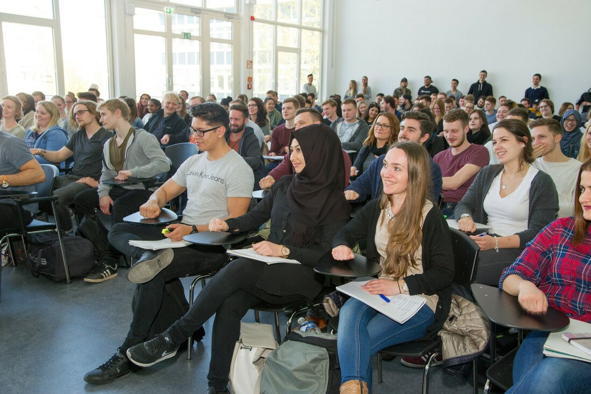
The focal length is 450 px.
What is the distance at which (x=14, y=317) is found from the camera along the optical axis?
273 cm

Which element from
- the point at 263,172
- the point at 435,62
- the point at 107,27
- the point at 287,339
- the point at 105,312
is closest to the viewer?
the point at 287,339

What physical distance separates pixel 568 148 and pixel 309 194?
542 cm

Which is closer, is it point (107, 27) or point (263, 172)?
point (263, 172)

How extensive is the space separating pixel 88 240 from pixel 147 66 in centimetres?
870

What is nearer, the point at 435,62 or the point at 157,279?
the point at 157,279

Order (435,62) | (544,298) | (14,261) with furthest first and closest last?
(435,62) > (14,261) > (544,298)

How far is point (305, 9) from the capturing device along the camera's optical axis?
14.2m

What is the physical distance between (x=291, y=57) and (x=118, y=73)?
5.74m

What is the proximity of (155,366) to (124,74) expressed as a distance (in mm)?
9682

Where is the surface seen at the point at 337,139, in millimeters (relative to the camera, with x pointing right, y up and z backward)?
(206, 286, -2232)

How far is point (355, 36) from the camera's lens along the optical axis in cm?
1445

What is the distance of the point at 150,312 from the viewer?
7.07 ft

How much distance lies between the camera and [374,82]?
46.2ft

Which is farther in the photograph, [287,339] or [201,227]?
[201,227]

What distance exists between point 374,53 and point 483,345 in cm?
1339

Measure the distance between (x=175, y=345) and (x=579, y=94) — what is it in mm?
11037

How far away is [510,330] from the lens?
2.08m

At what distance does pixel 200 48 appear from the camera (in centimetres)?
1206

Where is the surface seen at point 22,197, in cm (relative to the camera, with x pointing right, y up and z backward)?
(-176, 0, -292)

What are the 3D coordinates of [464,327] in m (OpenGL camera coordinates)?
(0.65, -0.50, -1.73)

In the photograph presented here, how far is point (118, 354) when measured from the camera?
2.16m

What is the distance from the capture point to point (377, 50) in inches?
548
